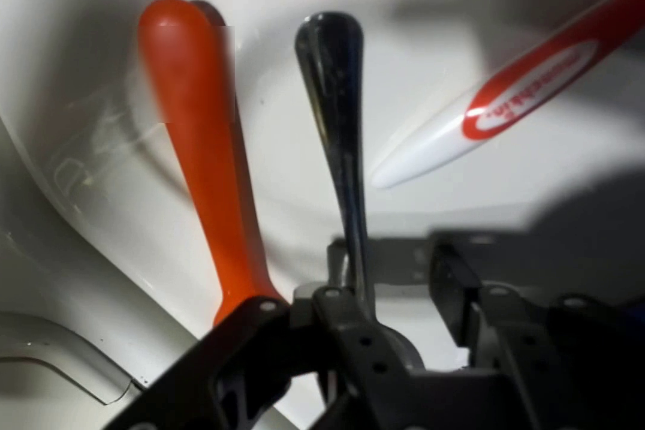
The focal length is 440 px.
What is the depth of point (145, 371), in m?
0.208
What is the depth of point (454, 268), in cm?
15.0
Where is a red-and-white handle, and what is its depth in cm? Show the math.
Position in the image: (525, 99)
Opposite edges: (506, 64), (536, 108)
Apparent size = √((536 − 506)² + (108 − 64)²) = 53 px
Physical size ≈ 1.5 cm
Distance from the camera = focal length × physical size / apparent size = 440 × 1.5 / 53 = 12.5 cm
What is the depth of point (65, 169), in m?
0.169
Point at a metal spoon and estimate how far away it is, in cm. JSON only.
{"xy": [336, 96], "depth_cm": 13.6}
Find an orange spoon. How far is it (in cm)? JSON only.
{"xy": [204, 150], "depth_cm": 14.6}
